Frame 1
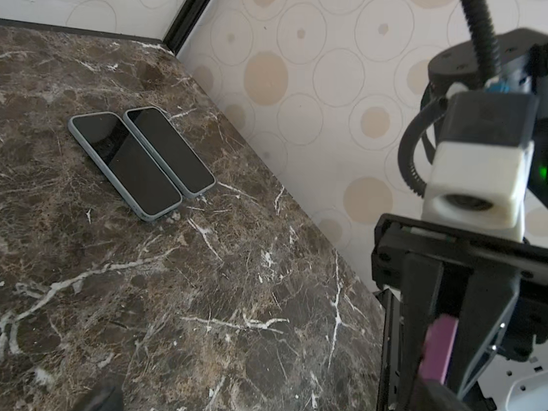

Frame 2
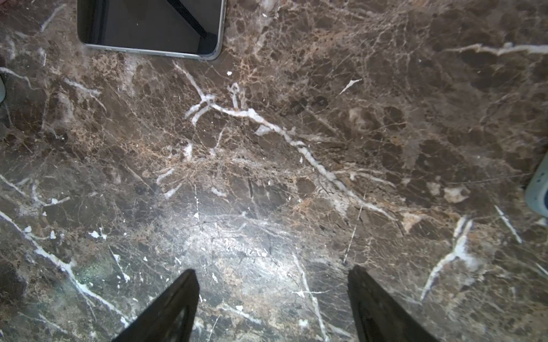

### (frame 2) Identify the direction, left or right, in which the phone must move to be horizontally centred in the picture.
right

